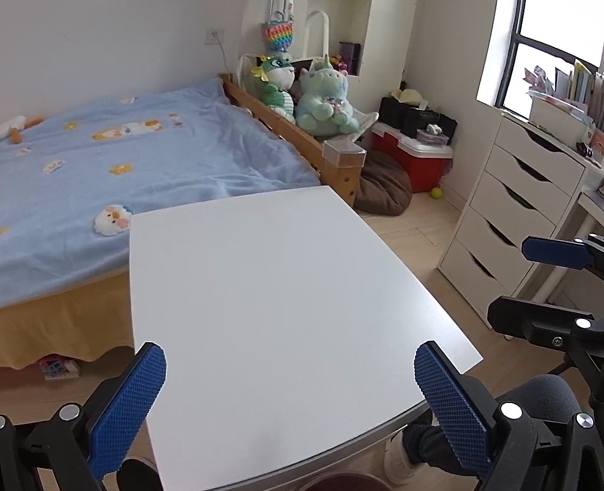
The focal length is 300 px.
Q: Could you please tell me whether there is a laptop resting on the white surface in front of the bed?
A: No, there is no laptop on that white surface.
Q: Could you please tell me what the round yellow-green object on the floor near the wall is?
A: A small ball
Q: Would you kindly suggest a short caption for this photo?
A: Bedroom with an empty white tabletop
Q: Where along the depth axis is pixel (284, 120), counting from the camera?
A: Approx. 79 cm.
